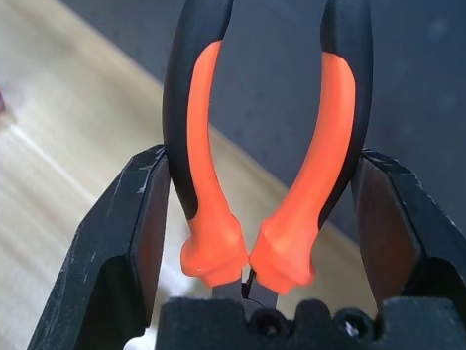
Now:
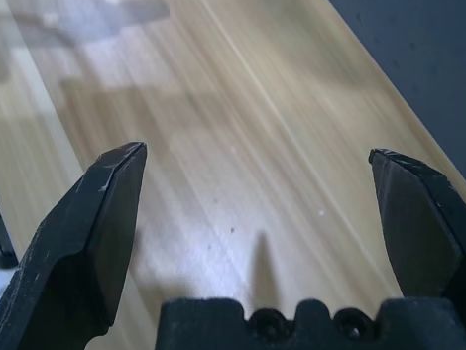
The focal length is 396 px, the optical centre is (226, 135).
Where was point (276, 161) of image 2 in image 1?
hidden
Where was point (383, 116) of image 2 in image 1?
[244, 201]
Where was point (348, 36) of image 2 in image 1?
hidden
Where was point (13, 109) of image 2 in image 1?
out of view
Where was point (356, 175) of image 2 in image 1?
hidden
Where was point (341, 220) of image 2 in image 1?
hidden
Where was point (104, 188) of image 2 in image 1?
on the gripper
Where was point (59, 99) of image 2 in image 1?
out of view
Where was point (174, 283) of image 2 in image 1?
out of view
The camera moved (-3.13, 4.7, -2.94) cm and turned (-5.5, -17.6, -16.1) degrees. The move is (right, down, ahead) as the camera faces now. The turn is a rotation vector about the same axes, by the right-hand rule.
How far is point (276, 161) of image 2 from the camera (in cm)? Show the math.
Same point in image 1: hidden, so can't triangulate
Depth by eye ~ 26.8 cm
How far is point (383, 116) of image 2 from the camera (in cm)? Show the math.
Same point in image 1: (244, 201)
Lens distortion: small
With the camera's turn undone = (244, 201) rotated by (5.5, 17.6, 16.1) degrees = (354, 185)
Shift in y = 185 - 116 = 69 px
Pixels from centre = 185 - 135 = 50 px
Depth = (focal length * move down - pixels from centre * move ahead) / shift = (396 * 4.7 - 50 * (-2.94)) / 69 = (1861.2 - (-147)) / 69 = 2008.2 / 69 = 29.1 cm
